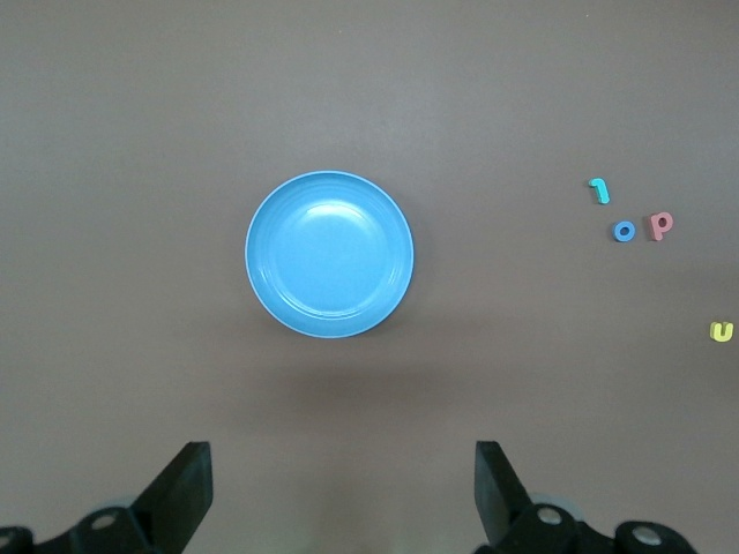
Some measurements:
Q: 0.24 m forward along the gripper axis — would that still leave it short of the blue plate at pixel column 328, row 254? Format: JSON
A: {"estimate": true}
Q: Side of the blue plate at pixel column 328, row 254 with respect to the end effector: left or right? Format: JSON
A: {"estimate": "left"}
